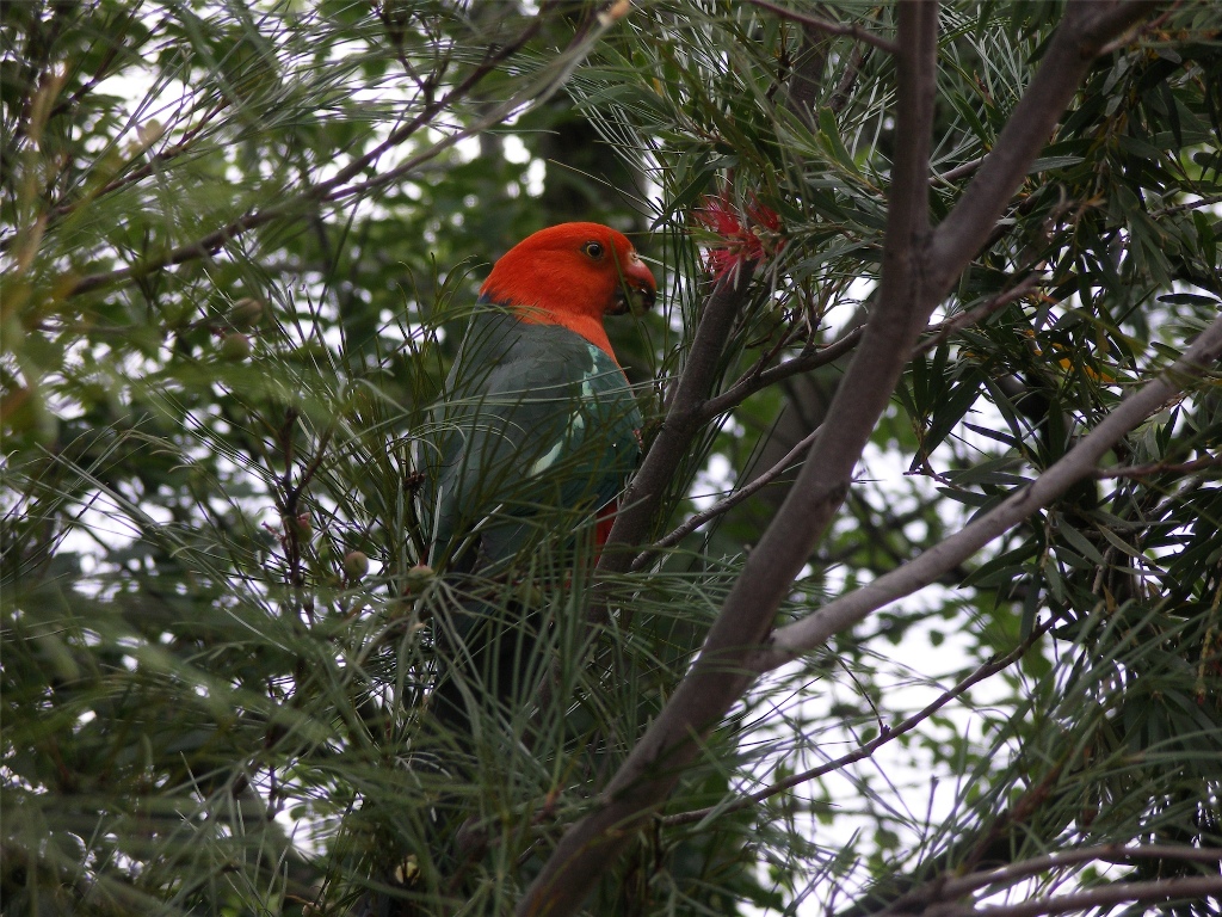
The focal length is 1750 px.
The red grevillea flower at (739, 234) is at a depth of 850 mm.
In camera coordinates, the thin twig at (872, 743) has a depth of 758 mm.
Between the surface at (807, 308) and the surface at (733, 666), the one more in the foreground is the surface at (733, 666).
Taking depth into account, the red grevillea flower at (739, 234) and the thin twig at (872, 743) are 255 mm apart.
